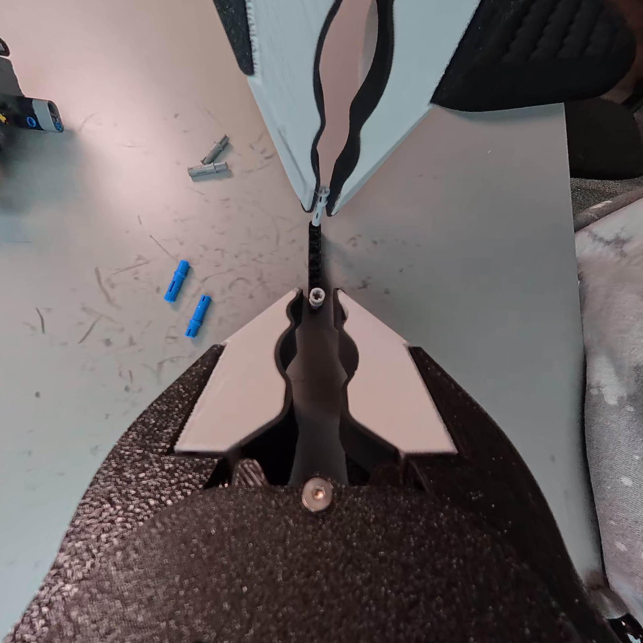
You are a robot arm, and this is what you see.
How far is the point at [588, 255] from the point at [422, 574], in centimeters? 23.5 cm
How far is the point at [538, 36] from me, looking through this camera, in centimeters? 19.0 cm
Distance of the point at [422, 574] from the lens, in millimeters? 42 mm
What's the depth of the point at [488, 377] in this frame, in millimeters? 154 mm
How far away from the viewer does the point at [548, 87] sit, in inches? 7.6 in
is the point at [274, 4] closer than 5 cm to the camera no
